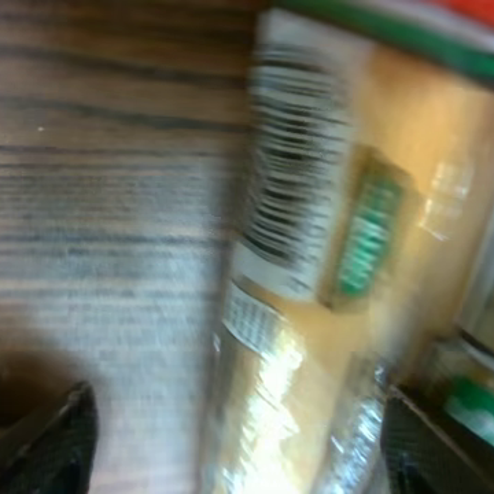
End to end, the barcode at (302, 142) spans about 47 mm.
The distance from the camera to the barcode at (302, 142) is 83 mm.
